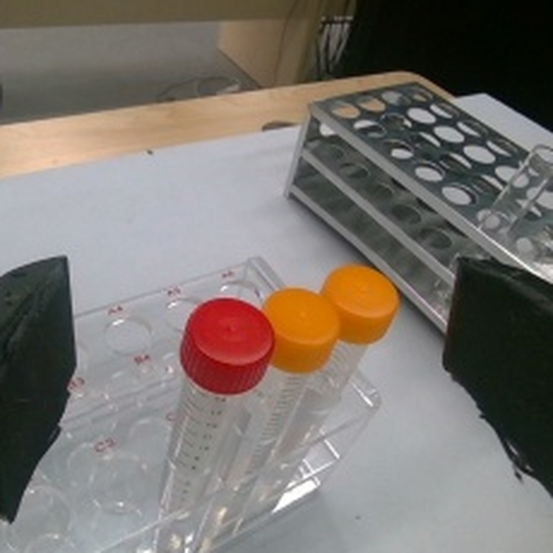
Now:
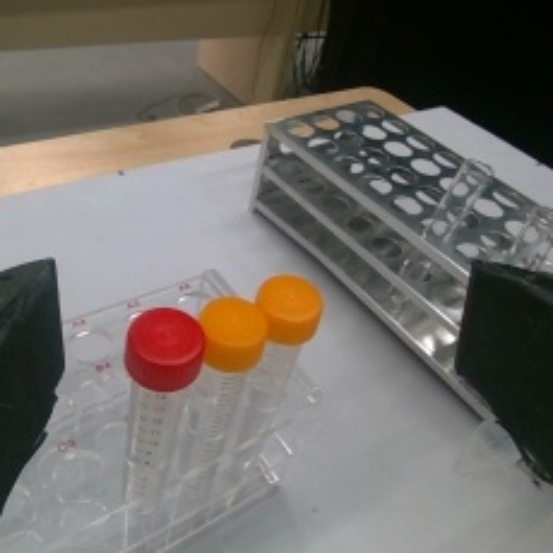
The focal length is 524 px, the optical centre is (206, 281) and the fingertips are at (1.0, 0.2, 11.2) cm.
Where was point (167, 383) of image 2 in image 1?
[229, 384]
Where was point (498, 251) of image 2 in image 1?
out of view
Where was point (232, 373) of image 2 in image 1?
[295, 374]
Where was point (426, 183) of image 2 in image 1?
[481, 172]
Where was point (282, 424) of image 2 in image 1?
[336, 428]
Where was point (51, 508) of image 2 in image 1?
[84, 510]
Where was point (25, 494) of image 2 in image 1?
[54, 492]
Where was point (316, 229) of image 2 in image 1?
[353, 217]
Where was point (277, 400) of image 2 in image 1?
[332, 402]
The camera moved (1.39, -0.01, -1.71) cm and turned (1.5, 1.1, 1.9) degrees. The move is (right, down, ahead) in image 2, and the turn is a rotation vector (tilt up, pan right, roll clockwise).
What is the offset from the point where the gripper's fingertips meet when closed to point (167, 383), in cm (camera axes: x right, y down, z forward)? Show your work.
Match in image 1: (229, 384)
Lens distortion: small
Corrected for the turn = (229, 384) rotated by (-1.5, -1.1, -1.9) degrees = (223, 398)
Disparity in x = 223 − 167 = 56 px
Pixels from centre = 223 − 206 = 17 px
Depth = (focal length × move right − pixels from centre × move ahead) ÷ disparity = (524 × 1.39 − 17 × (-1.71)) ÷ 56 = (728.36 − (-29.07)) ÷ 56 = 757.43 ÷ 56 = 13.5 cm
Right of the camera = (x − centre x) × depth ÷ focal length = (167 − 206) × 13.5 ÷ 524 = -1.0 cm
Down from the camera = (y − centre y) × depth ÷ focal length = (383 − 281) × 13.5 ÷ 524 = 2.6 cm
From the fingertips = (right, down, depth) − fingertips = (-1.0, 2.6, 13.5) − (1.0, 0.2, 11.2) = (-2.0, 2.4, 2.3) cm
Would closing now pinch that exact spot? no
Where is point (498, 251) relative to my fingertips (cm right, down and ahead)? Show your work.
Match in image 1: out of view, so can't triangulate
Estimated depth ≈ 27.4 cm
Right of the camera = (x − centre x) × depth ÷ focal length = (498 − 206) × 27.4 ÷ 524 = 15.3 cm
Down from the camera = (y − centre y) × depth ÷ focal length = (251 − 281) × 27.4 ÷ 524 = -1.6 cm
From the fingertips = (right, down, depth) − fingertips = (15.3, -1.6, 27.4) − (1.0, 0.2, 11.2) = (14.3, -1.8, 16.2) cm
Would closing now pinch that exact spot? no
